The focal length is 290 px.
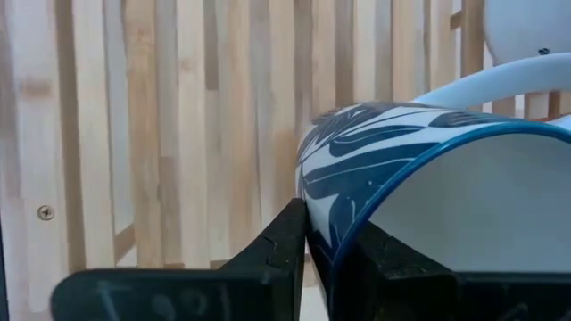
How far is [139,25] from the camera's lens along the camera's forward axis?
0.516 ft

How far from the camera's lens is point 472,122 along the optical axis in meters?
0.073

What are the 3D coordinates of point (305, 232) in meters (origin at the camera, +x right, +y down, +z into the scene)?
(0.006, 0.023, 0.092)

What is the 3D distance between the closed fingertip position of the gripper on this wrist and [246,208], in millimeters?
75

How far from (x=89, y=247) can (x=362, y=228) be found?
0.156 meters

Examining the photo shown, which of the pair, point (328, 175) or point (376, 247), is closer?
point (376, 247)

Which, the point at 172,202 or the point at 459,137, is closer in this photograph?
the point at 459,137

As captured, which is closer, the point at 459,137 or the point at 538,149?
the point at 459,137

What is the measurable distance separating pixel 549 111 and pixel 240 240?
0.782 feet

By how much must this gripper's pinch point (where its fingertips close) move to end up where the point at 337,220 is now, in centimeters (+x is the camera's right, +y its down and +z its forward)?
(0.4, -0.3, -3.1)

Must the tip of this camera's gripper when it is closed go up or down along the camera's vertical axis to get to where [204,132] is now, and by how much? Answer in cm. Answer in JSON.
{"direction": "up", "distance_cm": 3.5}

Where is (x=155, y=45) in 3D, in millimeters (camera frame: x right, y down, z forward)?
(-73, -65, 161)

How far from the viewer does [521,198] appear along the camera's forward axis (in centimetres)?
10.2

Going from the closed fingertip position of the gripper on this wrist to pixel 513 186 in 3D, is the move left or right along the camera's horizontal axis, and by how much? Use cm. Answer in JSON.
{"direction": "right", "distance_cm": 7.1}

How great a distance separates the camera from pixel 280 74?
17.5 centimetres

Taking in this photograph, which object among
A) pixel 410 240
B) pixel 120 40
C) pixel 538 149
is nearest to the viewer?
pixel 538 149

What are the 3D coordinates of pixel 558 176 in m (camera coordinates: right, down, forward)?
(0.088, 0.005, 0.092)

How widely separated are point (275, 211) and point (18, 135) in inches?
5.60

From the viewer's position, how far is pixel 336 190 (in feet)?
0.283

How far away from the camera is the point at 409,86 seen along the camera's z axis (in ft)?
0.630

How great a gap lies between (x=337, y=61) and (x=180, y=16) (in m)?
0.096

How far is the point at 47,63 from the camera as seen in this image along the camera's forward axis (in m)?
0.148

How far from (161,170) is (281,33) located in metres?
0.108

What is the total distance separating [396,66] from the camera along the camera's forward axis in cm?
18.9

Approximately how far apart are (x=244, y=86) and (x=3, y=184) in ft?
0.446

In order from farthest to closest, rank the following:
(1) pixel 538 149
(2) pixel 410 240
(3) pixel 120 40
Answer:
(3) pixel 120 40
(2) pixel 410 240
(1) pixel 538 149

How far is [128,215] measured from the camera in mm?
161
